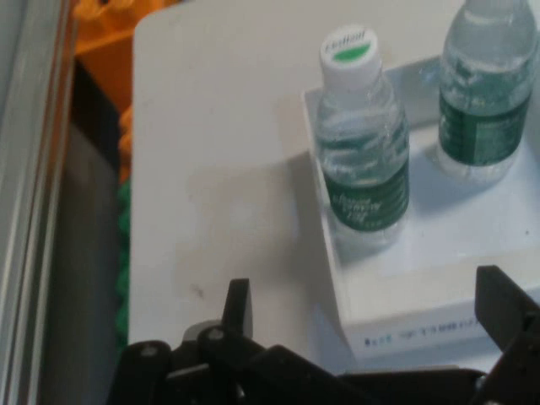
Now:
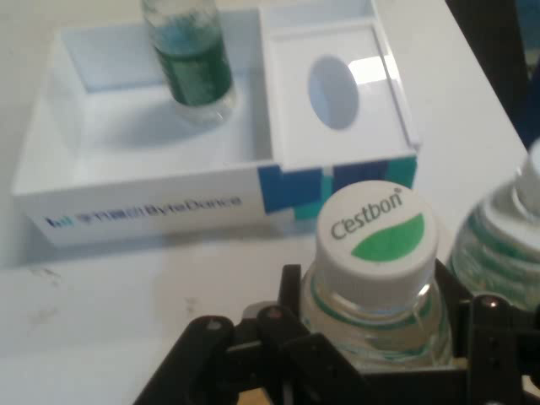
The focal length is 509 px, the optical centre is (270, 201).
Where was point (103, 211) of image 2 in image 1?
[433, 325]
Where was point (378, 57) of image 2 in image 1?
out of view
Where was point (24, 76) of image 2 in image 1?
[238, 145]
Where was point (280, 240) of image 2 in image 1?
out of view
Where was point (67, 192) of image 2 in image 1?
[404, 315]
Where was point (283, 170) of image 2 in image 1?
out of view
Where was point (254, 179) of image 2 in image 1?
out of view
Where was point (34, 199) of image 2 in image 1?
[363, 326]
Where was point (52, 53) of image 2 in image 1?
[305, 128]
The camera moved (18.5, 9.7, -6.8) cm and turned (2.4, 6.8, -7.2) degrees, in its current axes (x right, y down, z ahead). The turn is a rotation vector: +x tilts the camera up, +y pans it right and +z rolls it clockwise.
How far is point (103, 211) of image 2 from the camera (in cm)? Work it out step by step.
Same point in image 1: (433, 325)
Lens distortion: small
With the camera's turn undone = (433, 325) rotated by (-2.4, -6.8, 7.2) degrees = (353, 359)
Disparity in x = 353 - 103 = 250 px
Pixels from centre = 353 - 270 = 83 px
Depth = (focal length * move right - pixels from centre * move ahead) / disparity = (509 * 18.5 - 83 * (-6.8)) / 250 = (9416.5 - (-564.4)) / 250 = 9980.9 / 250 = 39.9 cm
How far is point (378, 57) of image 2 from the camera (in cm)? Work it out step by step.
Same point in image 1: out of view, so can't triangulate
Estimated depth ≈ 44.6 cm
